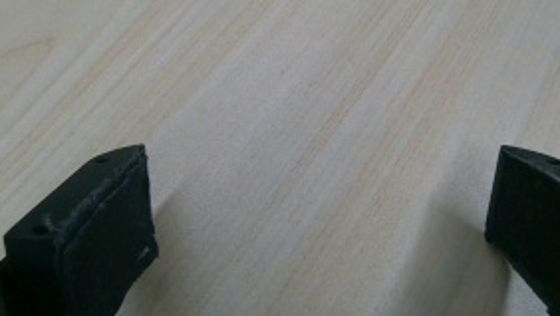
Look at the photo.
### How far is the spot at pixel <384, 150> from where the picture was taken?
About 4 in

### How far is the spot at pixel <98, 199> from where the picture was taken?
About 3 in

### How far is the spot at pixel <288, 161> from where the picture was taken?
About 4 in

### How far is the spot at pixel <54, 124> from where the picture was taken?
About 5 in

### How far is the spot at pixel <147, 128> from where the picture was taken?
About 5 in

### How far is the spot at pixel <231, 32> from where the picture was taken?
About 5 in

